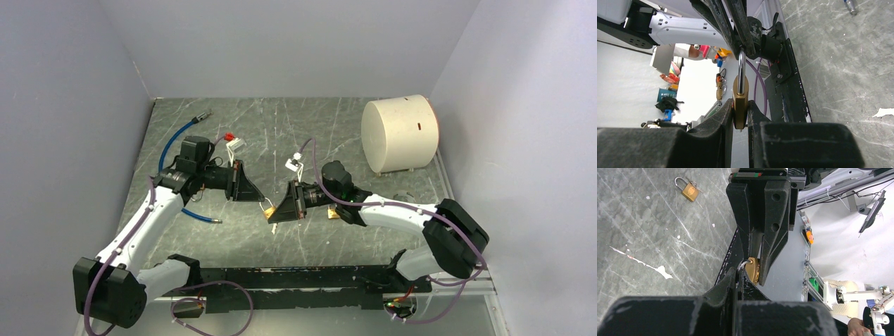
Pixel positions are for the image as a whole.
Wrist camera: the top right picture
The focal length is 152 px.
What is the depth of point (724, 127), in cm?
7.9
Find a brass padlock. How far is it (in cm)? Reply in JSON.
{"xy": [740, 101], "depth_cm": 11.1}
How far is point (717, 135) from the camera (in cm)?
6.3
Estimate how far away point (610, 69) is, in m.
2.525
